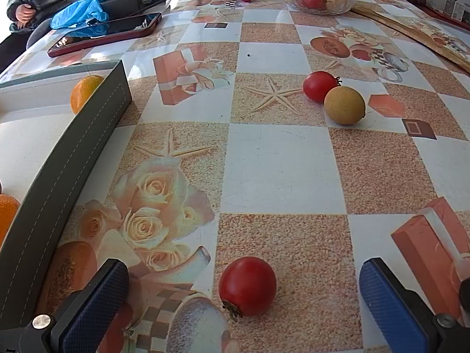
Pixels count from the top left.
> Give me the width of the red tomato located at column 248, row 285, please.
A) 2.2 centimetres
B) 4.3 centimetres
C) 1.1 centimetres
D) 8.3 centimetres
A
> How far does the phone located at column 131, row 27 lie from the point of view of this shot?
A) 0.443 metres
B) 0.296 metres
B
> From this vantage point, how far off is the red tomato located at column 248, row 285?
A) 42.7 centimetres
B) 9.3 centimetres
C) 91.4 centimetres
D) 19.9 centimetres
B
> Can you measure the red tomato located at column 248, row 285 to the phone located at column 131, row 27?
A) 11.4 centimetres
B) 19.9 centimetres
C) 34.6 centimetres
C
